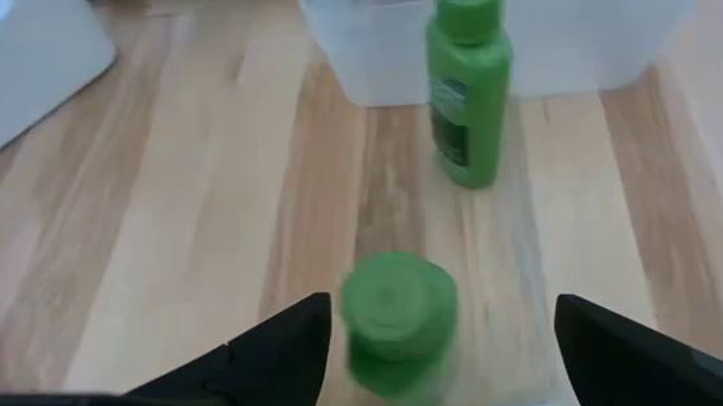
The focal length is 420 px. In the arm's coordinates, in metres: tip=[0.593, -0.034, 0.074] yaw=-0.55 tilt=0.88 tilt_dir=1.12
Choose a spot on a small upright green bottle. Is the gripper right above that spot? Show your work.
Small upright green bottle: pixel (397, 318)
Where the gripper would land: (451, 374)
Error right in the picture: about -0.011 m
Error up in the picture: about -0.008 m (measured in the arm's xy plane; from this camera angle, the point appears above the landing spot)
Picture right, in the arm's axes = (cos(yaw), sin(yaw)) = (cos(-0.55), sin(-0.55)) = (0.853, -0.523)
Picture up, in the arm's axes = (-sin(yaw), cos(yaw)) = (0.523, 0.853)
Move = error right * picture right + error up * picture up = -0.011 * (0.853, -0.523) + (-0.008) * (0.523, 0.853) = (-0.014, -0.001) m
Goal = tip + move = (0.593, -0.034) + (-0.014, -0.001) = (0.579, -0.035) m
Length of the move = sqrt((-0.014)^2 + (-0.001)^2) = 0.014 m
Lined up (within 0.02 m)? 0.014 < 0.02, so yes
